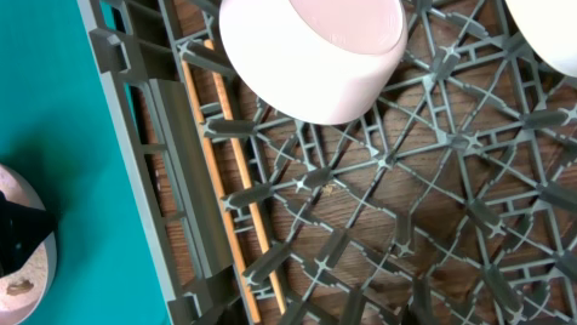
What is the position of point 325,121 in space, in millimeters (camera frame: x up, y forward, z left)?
(25, 243, -23)

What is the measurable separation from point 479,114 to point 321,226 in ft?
0.501

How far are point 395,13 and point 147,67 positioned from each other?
0.626 feet

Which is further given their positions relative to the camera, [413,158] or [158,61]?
[158,61]

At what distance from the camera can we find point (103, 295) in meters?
0.407

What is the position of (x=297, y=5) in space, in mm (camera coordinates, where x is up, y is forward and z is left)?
(82, 209, -5)

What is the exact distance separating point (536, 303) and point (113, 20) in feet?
1.409

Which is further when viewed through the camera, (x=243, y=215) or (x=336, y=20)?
(x=243, y=215)

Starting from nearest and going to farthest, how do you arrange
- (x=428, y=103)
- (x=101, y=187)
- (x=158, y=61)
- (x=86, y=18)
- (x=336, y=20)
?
(x=336, y=20), (x=86, y=18), (x=428, y=103), (x=158, y=61), (x=101, y=187)

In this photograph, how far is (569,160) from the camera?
265mm

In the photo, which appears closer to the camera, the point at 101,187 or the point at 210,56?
the point at 210,56

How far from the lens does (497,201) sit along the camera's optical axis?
0.286 m

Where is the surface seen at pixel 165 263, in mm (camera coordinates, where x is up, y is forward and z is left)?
(-69, 269, 83)

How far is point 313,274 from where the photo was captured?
0.326 meters

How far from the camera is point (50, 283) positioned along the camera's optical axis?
414mm

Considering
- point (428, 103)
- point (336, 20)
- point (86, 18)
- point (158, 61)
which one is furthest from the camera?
point (158, 61)

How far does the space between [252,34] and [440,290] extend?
243 mm

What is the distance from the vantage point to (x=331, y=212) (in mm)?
333

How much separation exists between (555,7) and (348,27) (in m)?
0.105

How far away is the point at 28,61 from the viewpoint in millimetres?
415

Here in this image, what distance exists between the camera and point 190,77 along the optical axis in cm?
34.3

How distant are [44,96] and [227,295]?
0.896ft

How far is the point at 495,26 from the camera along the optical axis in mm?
282
